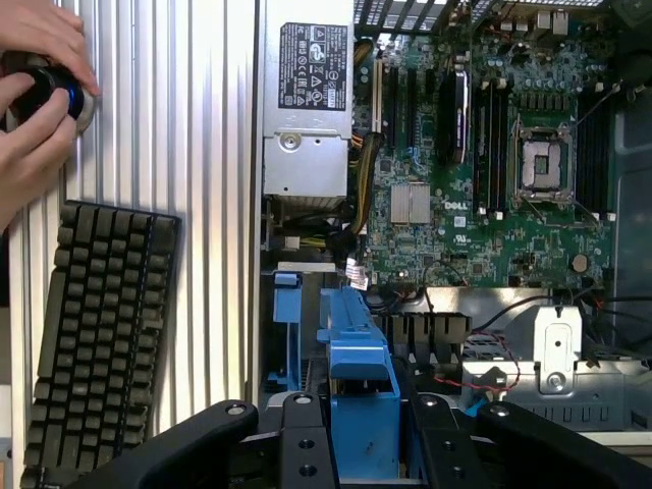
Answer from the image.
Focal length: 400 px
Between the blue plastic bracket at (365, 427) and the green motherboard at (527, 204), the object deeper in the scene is the green motherboard.
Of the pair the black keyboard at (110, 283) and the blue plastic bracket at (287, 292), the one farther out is the black keyboard.
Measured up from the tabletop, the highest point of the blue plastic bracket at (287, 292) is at 168 millimeters.
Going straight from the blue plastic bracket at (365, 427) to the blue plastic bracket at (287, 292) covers 206 millimeters.
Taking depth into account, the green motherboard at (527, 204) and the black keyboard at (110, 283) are 473 millimeters apart.
